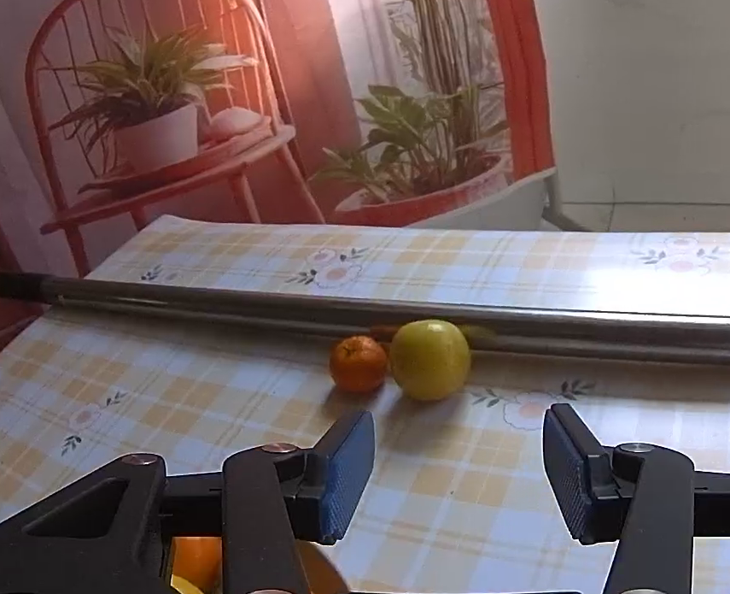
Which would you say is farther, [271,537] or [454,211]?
[454,211]

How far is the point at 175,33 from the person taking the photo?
912mm

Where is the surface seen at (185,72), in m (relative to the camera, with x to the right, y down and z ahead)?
(-0.293, -0.349, 0.945)

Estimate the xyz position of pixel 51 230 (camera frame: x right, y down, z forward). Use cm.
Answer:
(-53.7, -10.6, 99.2)

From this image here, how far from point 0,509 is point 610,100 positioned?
4.360ft

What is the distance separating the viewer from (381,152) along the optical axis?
44.15 inches

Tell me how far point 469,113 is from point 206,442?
35.36 inches

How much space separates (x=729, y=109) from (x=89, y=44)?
1251 millimetres

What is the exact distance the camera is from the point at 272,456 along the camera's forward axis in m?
0.100

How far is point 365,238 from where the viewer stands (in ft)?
1.850

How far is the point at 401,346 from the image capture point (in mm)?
356

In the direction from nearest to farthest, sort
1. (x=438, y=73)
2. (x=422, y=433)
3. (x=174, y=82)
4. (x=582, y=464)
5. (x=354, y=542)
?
(x=582, y=464) → (x=354, y=542) → (x=422, y=433) → (x=174, y=82) → (x=438, y=73)

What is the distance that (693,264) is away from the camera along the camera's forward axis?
405 mm

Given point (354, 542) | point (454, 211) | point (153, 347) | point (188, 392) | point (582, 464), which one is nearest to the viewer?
point (582, 464)

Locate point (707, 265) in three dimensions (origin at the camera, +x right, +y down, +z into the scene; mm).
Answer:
(236, -21, 397)

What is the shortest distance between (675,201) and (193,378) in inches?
49.63

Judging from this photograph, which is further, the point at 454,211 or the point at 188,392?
the point at 454,211

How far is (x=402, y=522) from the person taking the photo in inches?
11.89

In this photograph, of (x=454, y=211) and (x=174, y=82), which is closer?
(x=174, y=82)

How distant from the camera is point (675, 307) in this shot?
37.0 cm

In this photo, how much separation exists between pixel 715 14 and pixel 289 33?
2.802 feet

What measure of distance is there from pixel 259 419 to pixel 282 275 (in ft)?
0.571

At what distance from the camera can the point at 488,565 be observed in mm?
267
